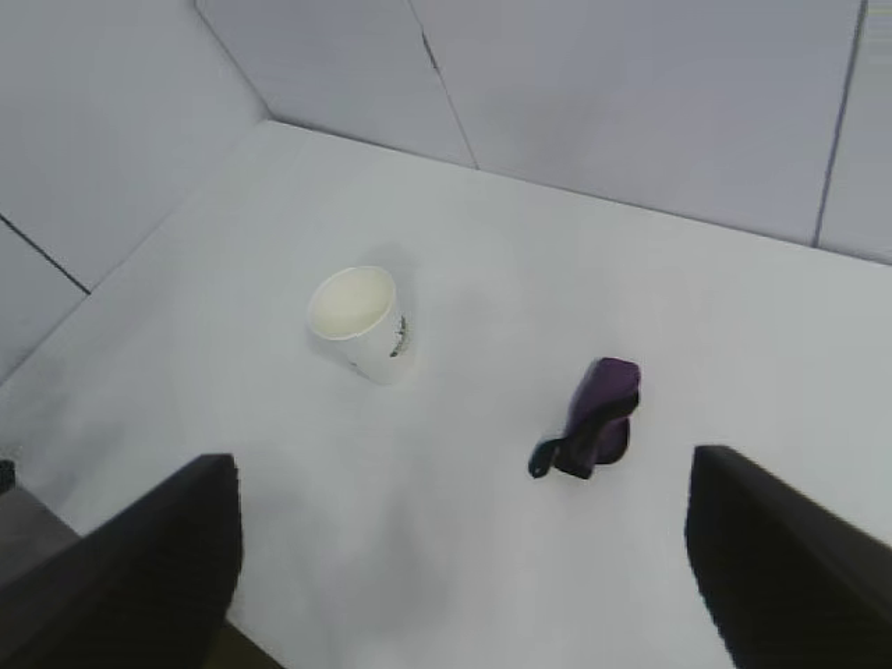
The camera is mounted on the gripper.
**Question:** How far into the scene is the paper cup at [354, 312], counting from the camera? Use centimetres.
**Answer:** Approximately 66.5 cm.

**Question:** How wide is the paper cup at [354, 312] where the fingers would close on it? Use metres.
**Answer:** Approximately 0.073 m.

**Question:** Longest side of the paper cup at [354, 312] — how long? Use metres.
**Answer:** Approximately 0.110 m.

